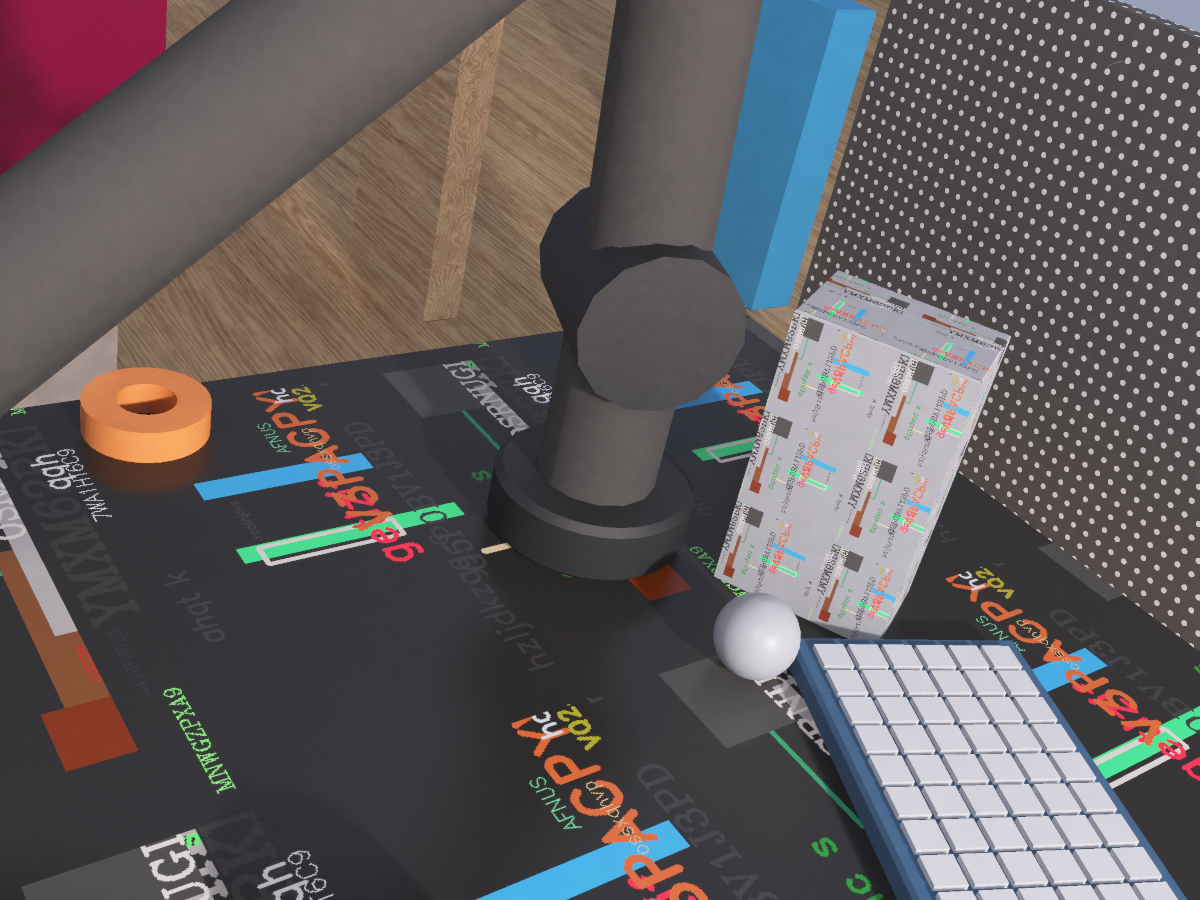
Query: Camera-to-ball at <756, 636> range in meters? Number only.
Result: 0.65
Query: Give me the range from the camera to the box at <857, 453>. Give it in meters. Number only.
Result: 0.67
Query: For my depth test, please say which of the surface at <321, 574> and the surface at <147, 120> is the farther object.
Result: surface at <321, 574>
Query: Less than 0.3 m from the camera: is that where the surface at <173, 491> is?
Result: No
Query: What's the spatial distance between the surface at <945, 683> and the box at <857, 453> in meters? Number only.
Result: 0.12
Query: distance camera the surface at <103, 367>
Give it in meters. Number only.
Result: 1.72
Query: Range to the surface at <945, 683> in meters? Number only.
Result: 0.67
